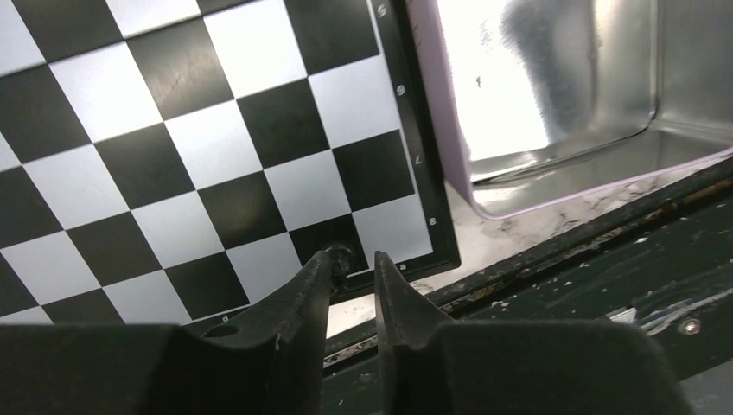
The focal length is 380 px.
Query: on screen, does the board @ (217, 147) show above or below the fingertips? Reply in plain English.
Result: The board @ (217, 147) appears above the fingertips in the image.
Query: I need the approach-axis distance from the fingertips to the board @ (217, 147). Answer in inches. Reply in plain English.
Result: 1.7 inches.
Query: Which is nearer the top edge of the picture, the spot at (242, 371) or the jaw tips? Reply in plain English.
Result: The jaw tips are nearer the top of the picture than the spot at (242, 371).
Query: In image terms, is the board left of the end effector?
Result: yes
